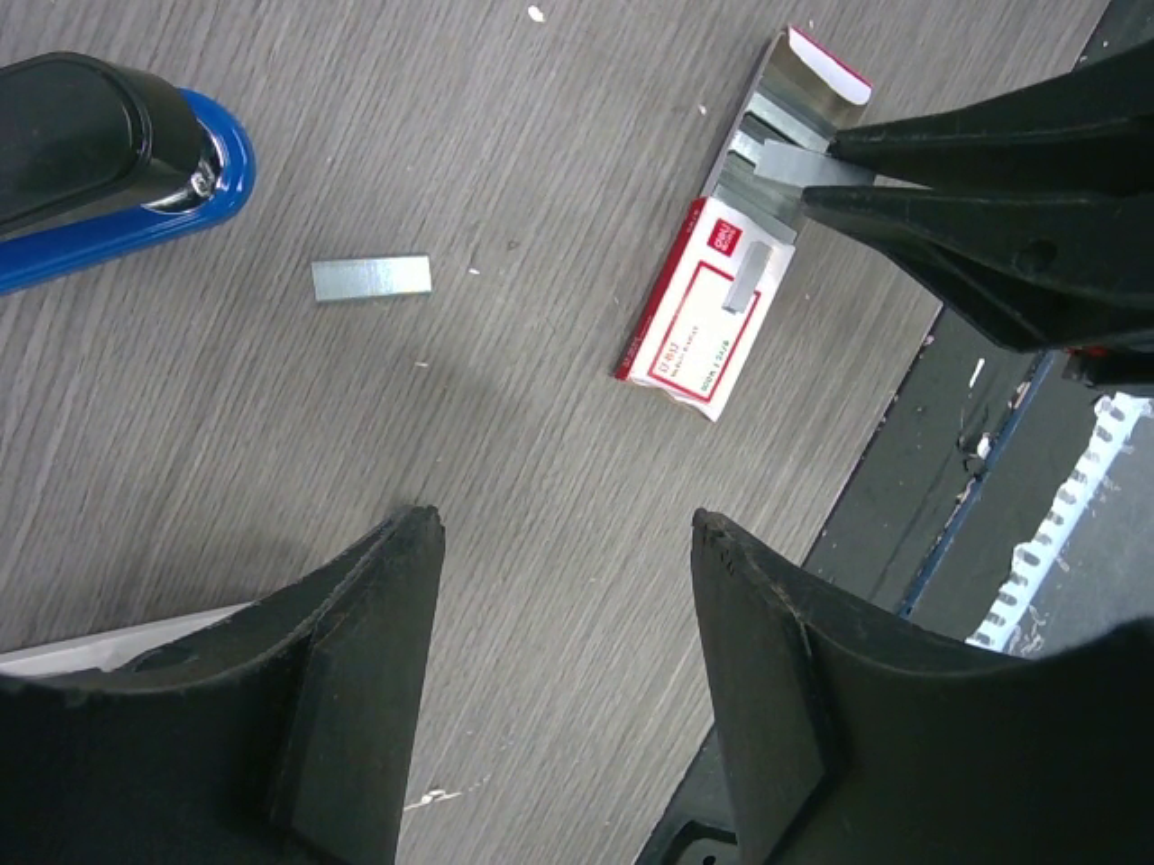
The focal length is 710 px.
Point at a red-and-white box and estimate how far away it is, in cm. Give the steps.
Location: (691, 343)
Opposite edges: (669, 393), (747, 217)
Apparent size = √((747 - 669)² + (393 - 217)²) = 193 px
Real size ≈ 6.5 cm
Distance = focal length · real size / apparent size = 710 · 6.5 / 193 = 23.9 cm
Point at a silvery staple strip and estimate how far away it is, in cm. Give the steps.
Location: (402, 274)
Opposite edges: (314, 282), (430, 273)
Apparent size = √((430 - 314)² + (282 - 273)²) = 116 px
Real size ≈ 3.5 cm
Distance = focal length · real size / apparent size = 710 · 3.5 / 116 = 21.4 cm
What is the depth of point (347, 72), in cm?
20.6
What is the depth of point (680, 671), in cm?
28.9
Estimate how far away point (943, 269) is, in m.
0.211
